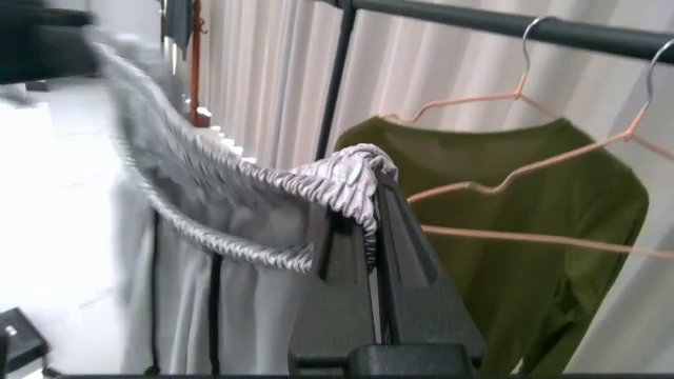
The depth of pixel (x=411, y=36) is 1.256 metres.
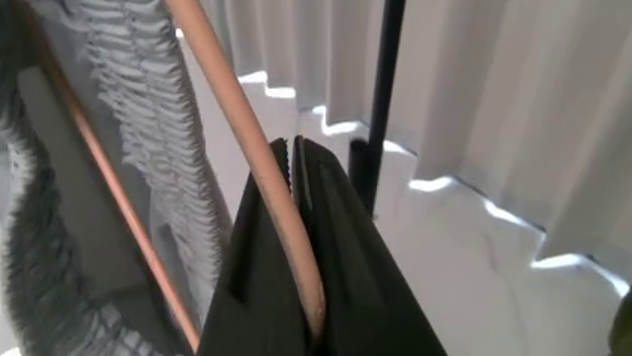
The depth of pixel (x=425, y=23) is 1.281 metres.
